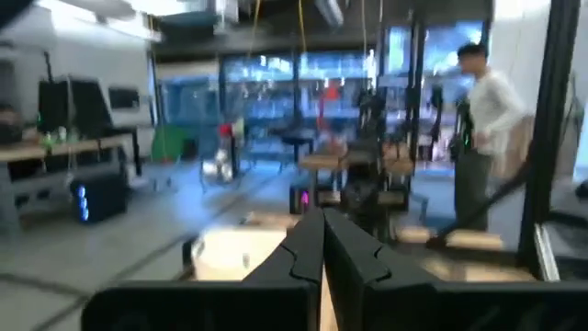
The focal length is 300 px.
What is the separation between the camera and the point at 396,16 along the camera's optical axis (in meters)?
4.012

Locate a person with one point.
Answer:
[482, 119]

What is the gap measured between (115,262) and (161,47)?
154.13 inches

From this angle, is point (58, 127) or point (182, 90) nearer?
point (58, 127)

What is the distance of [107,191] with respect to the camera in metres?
3.373

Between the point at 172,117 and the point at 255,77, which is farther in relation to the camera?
the point at 172,117

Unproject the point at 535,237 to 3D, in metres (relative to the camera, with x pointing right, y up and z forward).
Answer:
(0.528, -0.152, 0.650)

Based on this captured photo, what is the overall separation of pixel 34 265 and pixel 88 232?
66.4cm

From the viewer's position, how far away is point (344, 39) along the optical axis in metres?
4.320

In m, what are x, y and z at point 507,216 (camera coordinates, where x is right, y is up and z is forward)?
(1.976, -0.445, 2.754)

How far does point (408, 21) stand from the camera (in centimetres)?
399.8

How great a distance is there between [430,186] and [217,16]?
3685 millimetres

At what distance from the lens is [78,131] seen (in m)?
3.258

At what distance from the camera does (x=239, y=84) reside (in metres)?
4.849

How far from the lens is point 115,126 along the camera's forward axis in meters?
3.929

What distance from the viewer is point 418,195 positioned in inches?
153.07

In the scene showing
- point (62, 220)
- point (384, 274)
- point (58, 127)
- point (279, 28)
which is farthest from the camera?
point (279, 28)

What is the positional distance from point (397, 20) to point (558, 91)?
13.103 ft
